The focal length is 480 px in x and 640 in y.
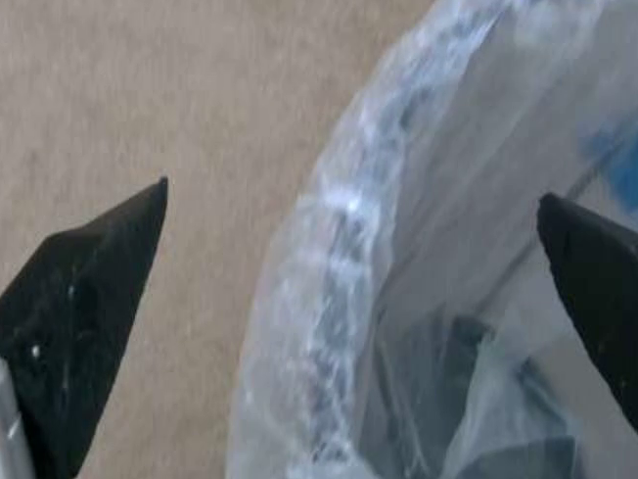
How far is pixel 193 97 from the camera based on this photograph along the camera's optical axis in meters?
0.441

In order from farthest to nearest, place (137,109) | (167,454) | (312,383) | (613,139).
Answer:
(137,109), (167,454), (613,139), (312,383)

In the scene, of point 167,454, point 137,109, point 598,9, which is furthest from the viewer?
point 137,109

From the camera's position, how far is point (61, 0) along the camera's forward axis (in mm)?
466

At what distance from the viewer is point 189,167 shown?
16.57 inches

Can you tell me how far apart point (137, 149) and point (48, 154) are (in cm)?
7.6

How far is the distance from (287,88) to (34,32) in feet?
0.817

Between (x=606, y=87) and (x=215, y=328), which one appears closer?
(x=606, y=87)

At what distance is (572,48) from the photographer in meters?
0.182

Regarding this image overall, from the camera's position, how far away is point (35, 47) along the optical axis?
0.447 m

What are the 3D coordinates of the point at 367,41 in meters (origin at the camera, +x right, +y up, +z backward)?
(0.050, 0.153, -0.486)

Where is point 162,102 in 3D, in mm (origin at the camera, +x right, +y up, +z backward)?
(-144, 95, -435)

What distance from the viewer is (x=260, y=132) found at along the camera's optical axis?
0.439 meters

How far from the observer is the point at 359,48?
1.584 feet

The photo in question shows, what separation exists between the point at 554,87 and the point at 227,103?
313 mm

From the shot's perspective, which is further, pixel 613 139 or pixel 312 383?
pixel 613 139

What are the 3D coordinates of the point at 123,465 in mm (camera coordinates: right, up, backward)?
(-144, -125, -356)

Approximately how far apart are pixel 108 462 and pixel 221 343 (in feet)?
0.341

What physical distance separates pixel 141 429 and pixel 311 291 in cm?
28.5

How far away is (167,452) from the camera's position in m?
0.362

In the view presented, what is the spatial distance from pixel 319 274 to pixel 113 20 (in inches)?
16.63

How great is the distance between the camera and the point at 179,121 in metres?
0.431

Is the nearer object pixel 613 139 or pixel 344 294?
pixel 344 294
